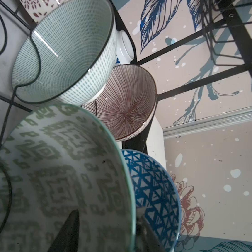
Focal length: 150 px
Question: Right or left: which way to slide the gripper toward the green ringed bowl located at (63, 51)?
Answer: Left.

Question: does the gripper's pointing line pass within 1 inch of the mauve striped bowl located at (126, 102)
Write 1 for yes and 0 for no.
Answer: 0

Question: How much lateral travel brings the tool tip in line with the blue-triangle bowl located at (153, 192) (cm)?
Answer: Right 6.0 centimetres.

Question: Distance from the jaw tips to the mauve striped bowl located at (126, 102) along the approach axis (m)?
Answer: Roughly 0.191 metres.

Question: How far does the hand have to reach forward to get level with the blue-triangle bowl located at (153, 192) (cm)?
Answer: Roughly 7.4 centimetres.

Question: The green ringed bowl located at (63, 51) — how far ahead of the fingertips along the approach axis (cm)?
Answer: Roughly 13.1 centimetres.

